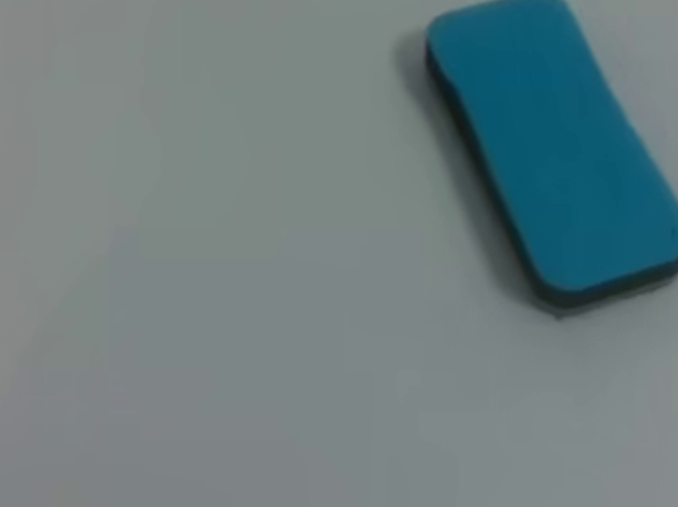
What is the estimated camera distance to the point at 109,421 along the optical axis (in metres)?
0.375

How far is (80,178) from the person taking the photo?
1.352 feet

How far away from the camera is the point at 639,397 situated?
1.206ft

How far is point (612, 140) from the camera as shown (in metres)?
0.392

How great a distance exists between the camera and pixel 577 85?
40.1 cm

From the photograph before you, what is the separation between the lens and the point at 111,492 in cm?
36.6

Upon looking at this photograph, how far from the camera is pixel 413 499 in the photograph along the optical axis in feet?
1.178

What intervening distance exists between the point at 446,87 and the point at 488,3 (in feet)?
0.107

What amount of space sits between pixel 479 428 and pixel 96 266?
121 mm

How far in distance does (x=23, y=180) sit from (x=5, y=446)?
84mm

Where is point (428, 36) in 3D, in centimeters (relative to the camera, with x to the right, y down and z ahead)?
(2.7, -6.7, 41.0)

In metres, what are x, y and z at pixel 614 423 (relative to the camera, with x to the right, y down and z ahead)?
(0.075, 0.046, 0.364)

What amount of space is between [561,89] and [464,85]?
30mm

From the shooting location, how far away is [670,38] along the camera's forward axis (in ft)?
1.379

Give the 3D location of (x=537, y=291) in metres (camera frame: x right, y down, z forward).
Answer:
(0.056, 0.011, 0.378)

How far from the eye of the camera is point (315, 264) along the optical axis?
0.393 m

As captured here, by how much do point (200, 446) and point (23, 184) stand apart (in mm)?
102

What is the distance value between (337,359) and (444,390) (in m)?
0.031
